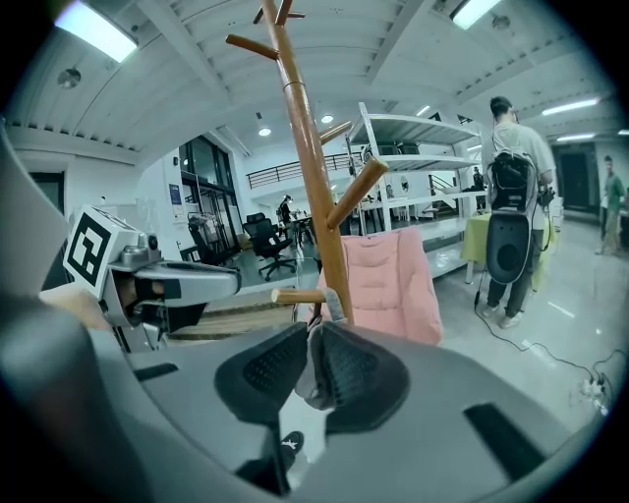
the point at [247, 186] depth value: 481 centimetres
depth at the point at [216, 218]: 355 centimetres
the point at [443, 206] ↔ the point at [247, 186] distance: 617 centimetres
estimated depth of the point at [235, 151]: 435 centimetres
